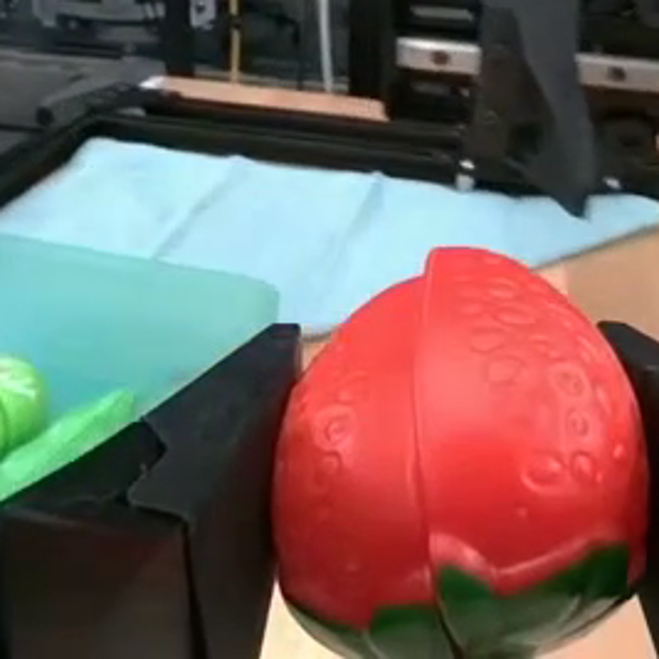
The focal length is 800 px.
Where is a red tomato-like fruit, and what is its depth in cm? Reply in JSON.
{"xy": [460, 487], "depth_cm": 7.4}
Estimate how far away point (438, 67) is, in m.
0.273
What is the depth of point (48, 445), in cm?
31.1
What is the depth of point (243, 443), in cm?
7.4
